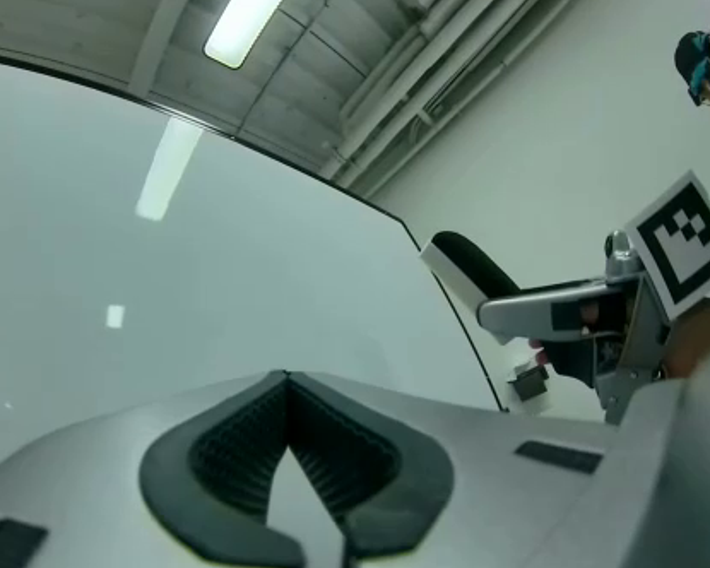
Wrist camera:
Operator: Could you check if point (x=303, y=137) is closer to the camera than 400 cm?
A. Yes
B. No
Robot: A
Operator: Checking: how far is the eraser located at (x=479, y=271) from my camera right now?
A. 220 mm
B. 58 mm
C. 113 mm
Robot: A
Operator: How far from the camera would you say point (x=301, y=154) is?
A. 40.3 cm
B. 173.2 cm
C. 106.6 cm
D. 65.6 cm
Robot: B
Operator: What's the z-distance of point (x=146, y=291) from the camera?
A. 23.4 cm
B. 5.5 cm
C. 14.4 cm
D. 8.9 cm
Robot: C
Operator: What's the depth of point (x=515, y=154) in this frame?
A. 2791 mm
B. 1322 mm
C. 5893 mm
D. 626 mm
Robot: B
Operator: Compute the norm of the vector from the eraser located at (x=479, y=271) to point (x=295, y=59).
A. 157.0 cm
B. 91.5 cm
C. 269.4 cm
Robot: A
